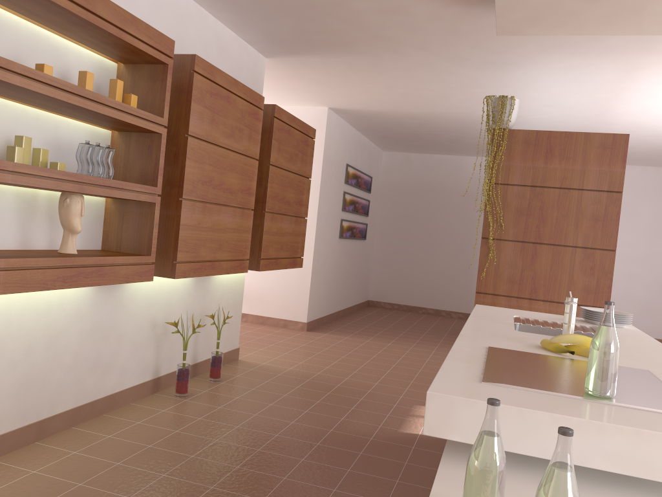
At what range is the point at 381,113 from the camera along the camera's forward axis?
251 inches

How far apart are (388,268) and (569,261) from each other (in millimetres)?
5223

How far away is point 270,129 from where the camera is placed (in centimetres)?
410

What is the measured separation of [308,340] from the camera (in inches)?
232

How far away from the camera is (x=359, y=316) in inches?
314

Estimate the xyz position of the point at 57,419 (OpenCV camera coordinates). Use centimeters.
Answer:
(-136, 85, 285)

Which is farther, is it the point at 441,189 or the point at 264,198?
the point at 441,189

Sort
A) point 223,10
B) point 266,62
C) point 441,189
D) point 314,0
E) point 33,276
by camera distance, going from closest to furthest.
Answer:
point 33,276 → point 314,0 → point 223,10 → point 266,62 → point 441,189

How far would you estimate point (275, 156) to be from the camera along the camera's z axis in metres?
4.18

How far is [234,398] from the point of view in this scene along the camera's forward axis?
146 inches

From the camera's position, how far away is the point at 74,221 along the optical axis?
2.48m

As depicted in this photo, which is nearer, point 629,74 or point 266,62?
point 629,74

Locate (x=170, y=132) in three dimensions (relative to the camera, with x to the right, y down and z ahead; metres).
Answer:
(-0.86, -0.62, 3.08)

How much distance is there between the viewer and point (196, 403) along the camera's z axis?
3535 millimetres

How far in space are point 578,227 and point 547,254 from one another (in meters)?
0.27

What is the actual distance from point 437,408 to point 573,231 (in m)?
3.11

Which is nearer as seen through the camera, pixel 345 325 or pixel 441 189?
pixel 345 325

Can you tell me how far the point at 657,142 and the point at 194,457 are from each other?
240 inches

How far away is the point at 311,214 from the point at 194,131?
3340 millimetres

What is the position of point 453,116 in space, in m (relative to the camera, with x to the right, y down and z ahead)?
(1.31, -1.42, 6.15)

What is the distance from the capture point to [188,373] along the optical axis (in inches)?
143

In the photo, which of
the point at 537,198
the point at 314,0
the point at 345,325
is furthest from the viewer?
the point at 345,325

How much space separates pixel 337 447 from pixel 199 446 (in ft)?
2.36
